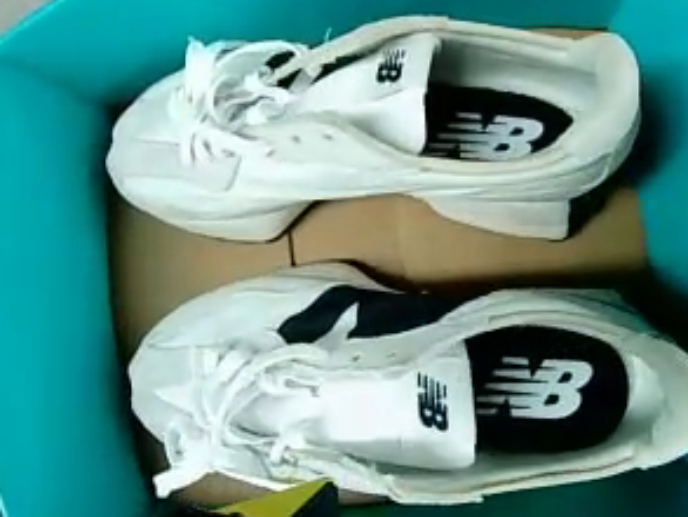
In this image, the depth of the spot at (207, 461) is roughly 20.2 centimeters.
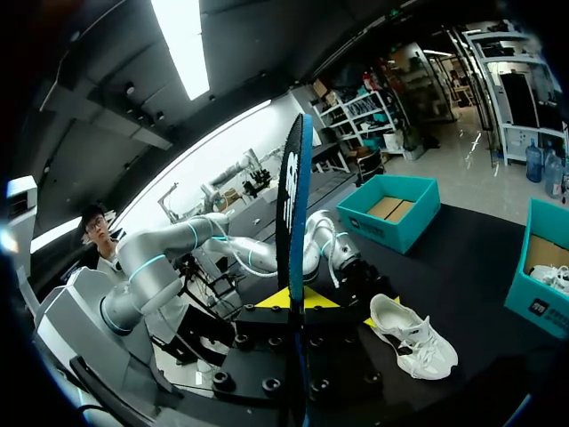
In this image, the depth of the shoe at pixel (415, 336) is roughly 27.1 centimeters.
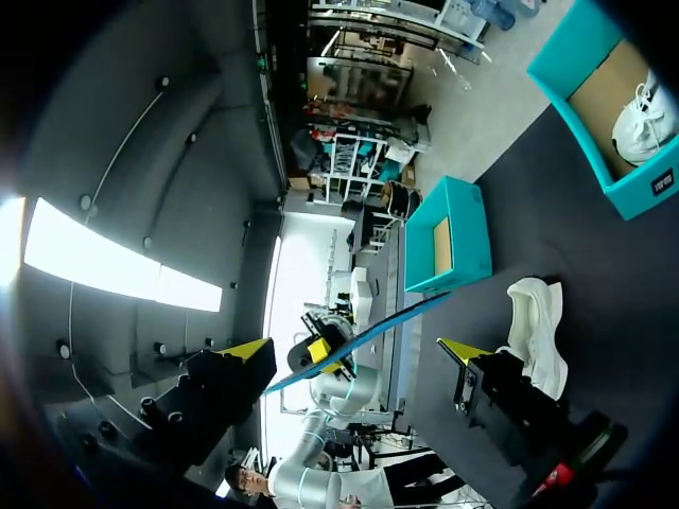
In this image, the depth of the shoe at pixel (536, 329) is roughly 27.2 centimeters.
